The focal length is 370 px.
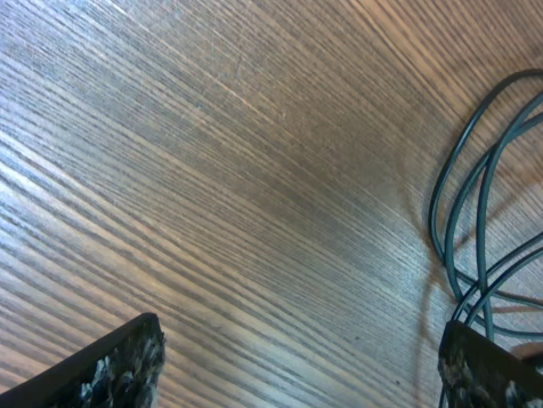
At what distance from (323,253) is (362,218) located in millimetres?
25

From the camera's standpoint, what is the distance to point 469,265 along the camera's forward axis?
197mm

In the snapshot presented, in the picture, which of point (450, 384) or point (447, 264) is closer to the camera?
point (450, 384)

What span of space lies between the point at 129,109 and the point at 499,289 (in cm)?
21.6

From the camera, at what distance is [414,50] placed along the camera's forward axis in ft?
0.511

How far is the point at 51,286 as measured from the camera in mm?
166

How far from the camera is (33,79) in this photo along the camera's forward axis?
14.0cm

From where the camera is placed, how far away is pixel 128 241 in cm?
16.4

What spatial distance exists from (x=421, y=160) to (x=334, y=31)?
0.236 ft

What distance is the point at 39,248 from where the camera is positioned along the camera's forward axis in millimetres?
160

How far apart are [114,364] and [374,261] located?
0.457ft

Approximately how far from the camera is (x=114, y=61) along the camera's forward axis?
14.2 cm

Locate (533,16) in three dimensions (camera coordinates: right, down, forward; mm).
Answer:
(120, -86, 158)

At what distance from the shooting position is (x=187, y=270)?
0.173 m

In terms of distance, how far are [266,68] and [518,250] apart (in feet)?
0.567

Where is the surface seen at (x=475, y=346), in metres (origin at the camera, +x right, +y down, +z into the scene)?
(0.043, 0.030, 0.074)

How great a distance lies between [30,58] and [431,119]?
16.2cm

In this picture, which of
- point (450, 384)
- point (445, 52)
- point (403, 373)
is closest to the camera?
point (450, 384)

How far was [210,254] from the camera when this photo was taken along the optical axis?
0.172m

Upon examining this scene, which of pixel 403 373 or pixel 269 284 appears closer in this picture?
pixel 269 284

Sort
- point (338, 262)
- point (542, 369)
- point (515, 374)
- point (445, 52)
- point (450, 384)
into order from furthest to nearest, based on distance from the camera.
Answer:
1. point (542, 369)
2. point (338, 262)
3. point (445, 52)
4. point (450, 384)
5. point (515, 374)

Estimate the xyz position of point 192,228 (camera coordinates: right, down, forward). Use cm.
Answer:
(-3.4, 1.1, 16.7)
